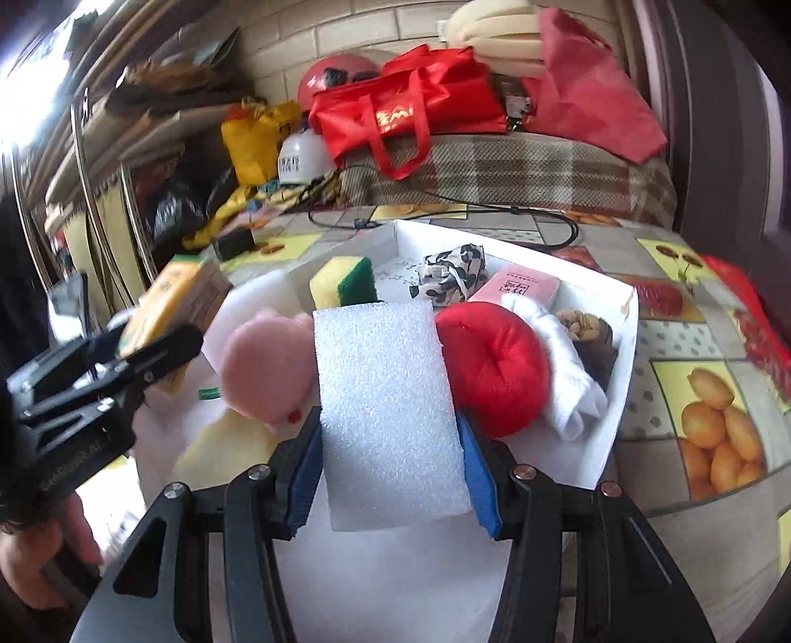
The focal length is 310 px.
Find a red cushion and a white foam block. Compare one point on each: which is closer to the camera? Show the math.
Red cushion: pixel (495, 361), depth: about 14.0 cm
White foam block: pixel (391, 416), depth: about 10.9 cm
Compare the depths: 10.9 < 14.0
Closer: white foam block
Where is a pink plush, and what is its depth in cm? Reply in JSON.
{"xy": [265, 366], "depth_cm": 14.4}
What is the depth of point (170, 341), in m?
0.11
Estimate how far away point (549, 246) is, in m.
0.33
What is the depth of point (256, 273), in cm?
36.8
